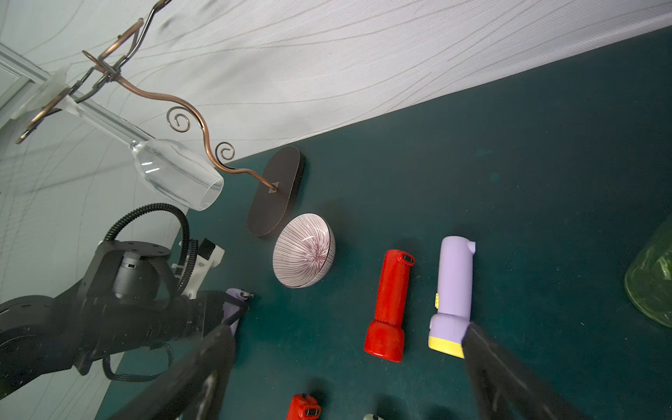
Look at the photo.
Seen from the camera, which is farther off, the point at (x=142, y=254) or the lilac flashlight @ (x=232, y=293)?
The lilac flashlight @ (x=232, y=293) is deeper.
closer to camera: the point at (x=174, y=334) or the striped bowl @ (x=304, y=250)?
It looks like the point at (x=174, y=334) is nearer.
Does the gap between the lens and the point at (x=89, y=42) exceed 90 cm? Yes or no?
no
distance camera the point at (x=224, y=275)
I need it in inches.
Somewhere near 20.8 in.
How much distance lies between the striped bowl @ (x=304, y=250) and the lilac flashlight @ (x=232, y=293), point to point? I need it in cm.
Around 14.4 cm, point to point.
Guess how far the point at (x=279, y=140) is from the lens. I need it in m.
0.652 m from the camera.
